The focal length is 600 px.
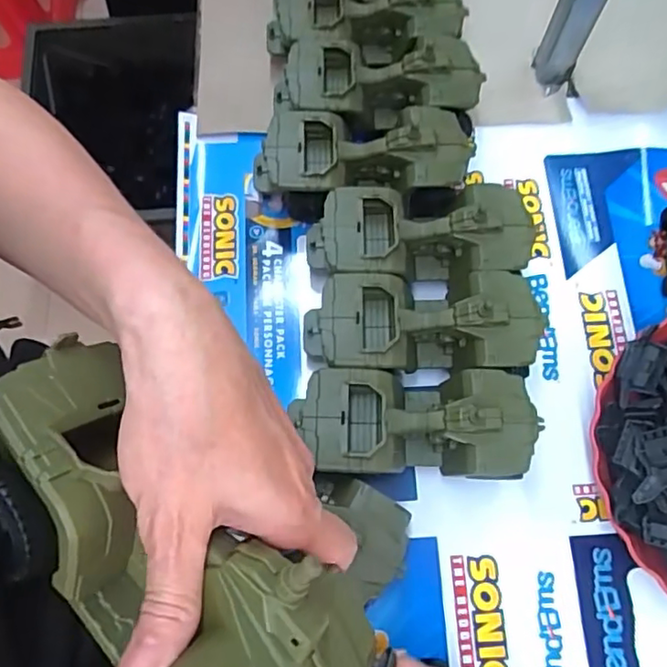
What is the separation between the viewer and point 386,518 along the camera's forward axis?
1.417 feet

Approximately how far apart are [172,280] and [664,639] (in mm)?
477

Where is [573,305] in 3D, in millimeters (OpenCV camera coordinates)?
(218, -25, 546)

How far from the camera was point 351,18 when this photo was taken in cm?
58.3

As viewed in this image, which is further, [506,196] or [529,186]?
[529,186]

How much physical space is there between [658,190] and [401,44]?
28.7 cm

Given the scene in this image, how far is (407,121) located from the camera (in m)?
0.52

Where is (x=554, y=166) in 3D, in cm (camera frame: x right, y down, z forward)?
(21.8, -16.5, 59.4)

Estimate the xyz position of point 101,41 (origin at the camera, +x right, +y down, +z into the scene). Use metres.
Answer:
(-0.447, -0.563, 1.158)

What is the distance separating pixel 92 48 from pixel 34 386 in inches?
46.29

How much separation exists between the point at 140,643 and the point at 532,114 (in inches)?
23.45

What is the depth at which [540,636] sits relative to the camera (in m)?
0.47

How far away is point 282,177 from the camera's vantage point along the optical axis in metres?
0.51

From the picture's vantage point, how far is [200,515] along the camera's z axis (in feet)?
0.68

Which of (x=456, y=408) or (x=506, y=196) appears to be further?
(x=506, y=196)

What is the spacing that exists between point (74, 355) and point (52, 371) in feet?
0.04

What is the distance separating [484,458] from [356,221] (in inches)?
8.43

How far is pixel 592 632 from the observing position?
466 mm

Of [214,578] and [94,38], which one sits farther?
[94,38]

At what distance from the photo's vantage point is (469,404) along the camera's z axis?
442 millimetres

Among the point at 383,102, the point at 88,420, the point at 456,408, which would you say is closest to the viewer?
the point at 88,420

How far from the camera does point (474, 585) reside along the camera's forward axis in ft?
1.56

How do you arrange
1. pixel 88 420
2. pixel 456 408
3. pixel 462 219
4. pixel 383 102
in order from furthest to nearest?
pixel 383 102, pixel 462 219, pixel 456 408, pixel 88 420
